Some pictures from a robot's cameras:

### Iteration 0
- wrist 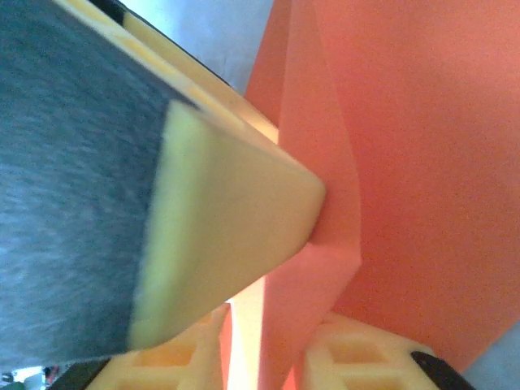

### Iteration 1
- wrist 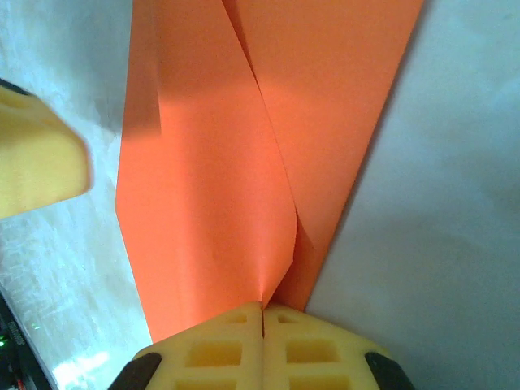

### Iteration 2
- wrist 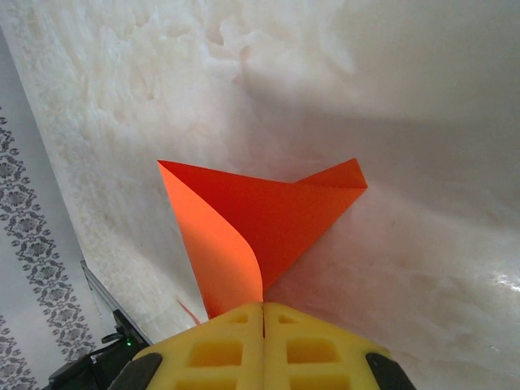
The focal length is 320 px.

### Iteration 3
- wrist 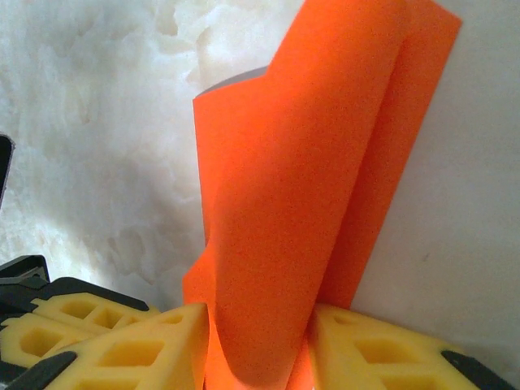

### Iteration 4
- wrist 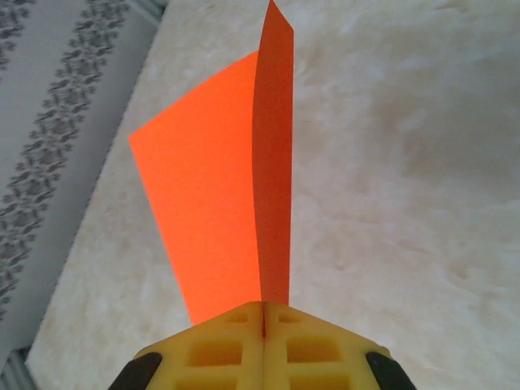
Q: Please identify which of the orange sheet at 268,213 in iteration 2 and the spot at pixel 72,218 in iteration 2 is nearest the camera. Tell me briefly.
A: The orange sheet at 268,213 in iteration 2.

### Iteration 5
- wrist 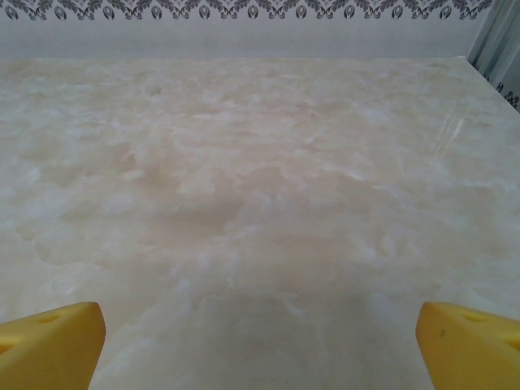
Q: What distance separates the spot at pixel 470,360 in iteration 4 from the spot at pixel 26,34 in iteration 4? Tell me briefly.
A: Estimated: 28.2 in.
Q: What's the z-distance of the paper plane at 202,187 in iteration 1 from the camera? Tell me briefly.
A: About 3.8 in from the camera.
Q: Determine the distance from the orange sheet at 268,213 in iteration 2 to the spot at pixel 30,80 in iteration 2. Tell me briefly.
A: About 21.6 in.
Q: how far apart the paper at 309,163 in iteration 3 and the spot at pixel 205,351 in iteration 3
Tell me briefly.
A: About 2.4 in apart.
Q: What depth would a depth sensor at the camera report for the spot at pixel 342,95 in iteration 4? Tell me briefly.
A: About 12.2 in.
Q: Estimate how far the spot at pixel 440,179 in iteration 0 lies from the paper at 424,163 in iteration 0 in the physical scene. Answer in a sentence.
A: My estimate is 0.2 in.
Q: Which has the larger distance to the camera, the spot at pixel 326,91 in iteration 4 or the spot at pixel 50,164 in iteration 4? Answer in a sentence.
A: The spot at pixel 50,164 in iteration 4 is the more distant one.
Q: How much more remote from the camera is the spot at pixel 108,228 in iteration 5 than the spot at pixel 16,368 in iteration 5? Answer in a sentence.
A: My estimate is 6.1 in.
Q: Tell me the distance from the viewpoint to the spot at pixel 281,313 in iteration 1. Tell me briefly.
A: 3.2 in or so.
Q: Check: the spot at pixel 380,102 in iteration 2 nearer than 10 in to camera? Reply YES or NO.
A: YES
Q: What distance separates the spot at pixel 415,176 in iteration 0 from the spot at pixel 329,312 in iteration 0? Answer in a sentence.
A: I get 1.6 in.
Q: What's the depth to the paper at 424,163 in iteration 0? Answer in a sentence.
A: The depth is 2.9 in.
